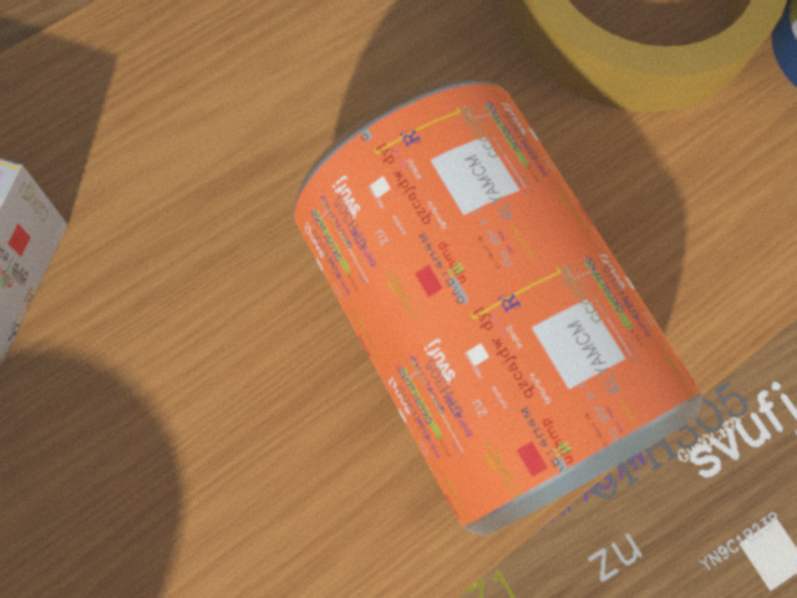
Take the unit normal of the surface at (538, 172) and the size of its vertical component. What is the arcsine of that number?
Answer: 53 deg
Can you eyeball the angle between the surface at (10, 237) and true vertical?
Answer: 0 deg
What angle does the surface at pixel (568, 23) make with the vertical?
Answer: 90 deg
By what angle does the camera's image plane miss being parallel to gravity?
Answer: 72 deg
